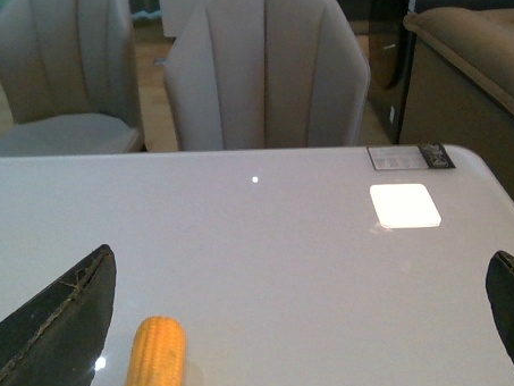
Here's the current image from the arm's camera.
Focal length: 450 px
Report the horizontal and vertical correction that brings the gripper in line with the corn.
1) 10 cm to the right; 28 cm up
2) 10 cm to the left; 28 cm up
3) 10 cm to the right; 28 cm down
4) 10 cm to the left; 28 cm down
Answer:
4
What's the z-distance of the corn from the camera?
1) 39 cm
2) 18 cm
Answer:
1
